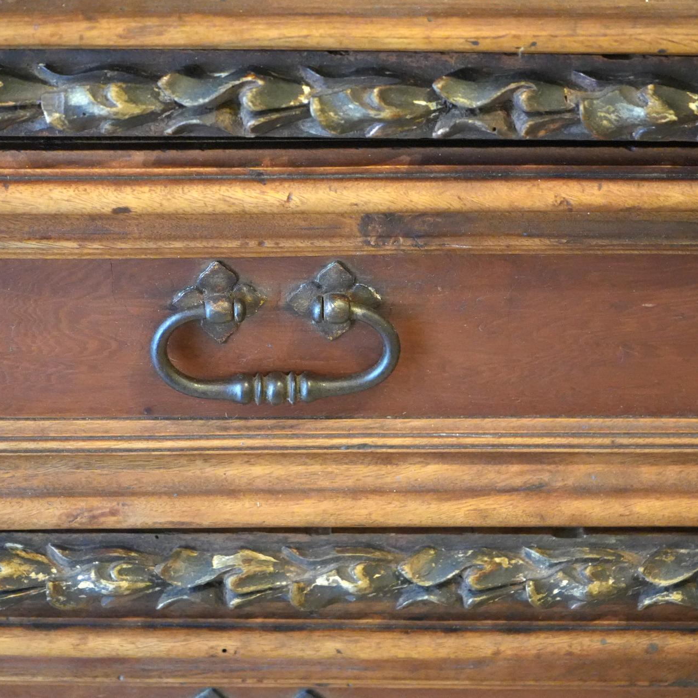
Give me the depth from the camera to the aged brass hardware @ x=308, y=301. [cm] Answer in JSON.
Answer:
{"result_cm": 59.9}
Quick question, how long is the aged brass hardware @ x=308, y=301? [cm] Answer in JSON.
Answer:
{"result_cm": 11.3}
